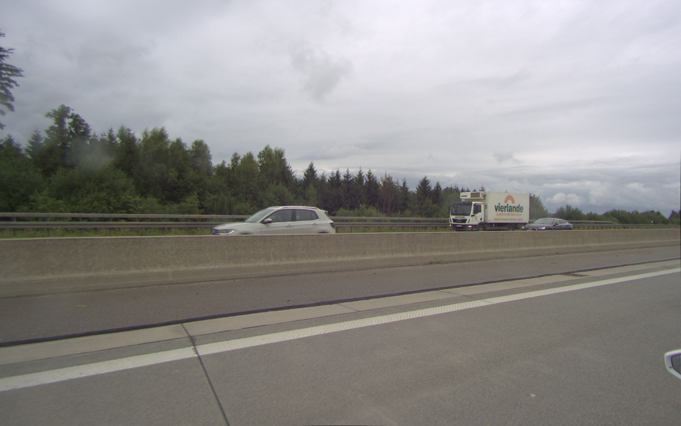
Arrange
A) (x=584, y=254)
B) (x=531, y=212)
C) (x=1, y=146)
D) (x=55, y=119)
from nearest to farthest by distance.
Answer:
(x=584, y=254)
(x=531, y=212)
(x=1, y=146)
(x=55, y=119)

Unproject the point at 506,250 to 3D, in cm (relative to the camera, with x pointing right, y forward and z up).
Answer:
(578, 1233, -119)

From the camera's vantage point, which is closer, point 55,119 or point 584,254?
point 584,254

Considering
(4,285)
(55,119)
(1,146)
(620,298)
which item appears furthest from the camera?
(55,119)

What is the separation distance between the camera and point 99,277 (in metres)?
6.17

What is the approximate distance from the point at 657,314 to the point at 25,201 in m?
46.3

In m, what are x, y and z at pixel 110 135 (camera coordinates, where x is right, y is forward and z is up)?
(-28.21, 42.38, 9.39)

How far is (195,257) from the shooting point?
704cm

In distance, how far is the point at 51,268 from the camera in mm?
5906

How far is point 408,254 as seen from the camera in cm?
996

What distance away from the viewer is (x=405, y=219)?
3017 cm

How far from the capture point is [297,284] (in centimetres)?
710

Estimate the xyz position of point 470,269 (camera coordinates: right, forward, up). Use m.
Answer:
(3.38, 9.28, -1.37)

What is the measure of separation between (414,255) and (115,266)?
718 cm

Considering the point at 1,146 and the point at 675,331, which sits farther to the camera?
the point at 1,146

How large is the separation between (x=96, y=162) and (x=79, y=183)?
2617mm

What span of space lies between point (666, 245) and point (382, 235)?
17899 millimetres

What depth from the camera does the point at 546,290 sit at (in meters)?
7.14

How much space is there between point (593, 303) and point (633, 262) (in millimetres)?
7994

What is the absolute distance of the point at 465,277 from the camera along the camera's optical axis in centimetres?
838

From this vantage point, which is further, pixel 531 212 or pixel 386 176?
pixel 386 176

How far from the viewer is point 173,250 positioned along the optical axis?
22.5ft

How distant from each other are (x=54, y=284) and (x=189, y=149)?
52.2 metres
